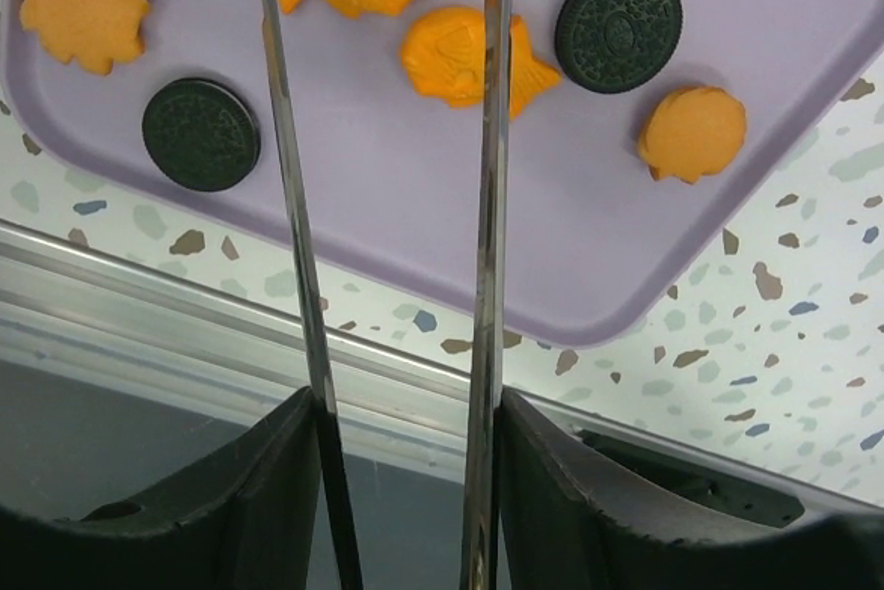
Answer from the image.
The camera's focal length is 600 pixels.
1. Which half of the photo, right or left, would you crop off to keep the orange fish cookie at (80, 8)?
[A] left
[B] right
B
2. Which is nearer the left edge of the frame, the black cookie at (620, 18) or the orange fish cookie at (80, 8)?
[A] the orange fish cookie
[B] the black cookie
A
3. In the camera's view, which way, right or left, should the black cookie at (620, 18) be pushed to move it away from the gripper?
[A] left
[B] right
B
